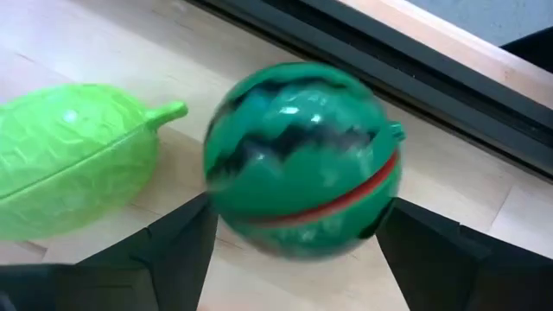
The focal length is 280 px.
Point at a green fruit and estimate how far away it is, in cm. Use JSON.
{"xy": [79, 128], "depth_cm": 8.5}
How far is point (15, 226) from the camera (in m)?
0.089
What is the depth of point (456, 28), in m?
0.124
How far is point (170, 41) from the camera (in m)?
0.123
